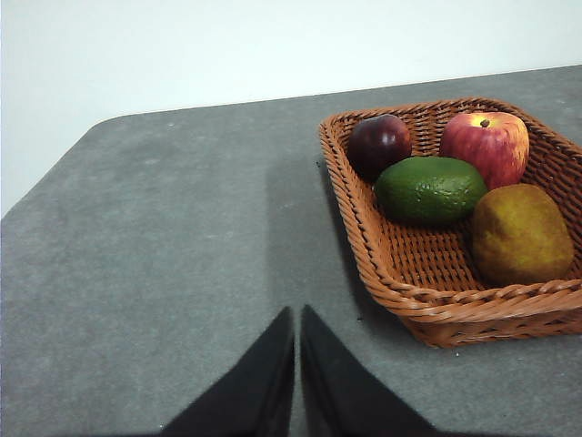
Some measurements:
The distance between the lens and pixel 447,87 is 67.7 cm.
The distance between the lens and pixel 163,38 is 63.7 cm.
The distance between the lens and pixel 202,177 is 47.7 cm.
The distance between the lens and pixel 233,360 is 25.8 cm.
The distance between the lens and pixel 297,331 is 27.2 cm.
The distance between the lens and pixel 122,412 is 23.3 cm.
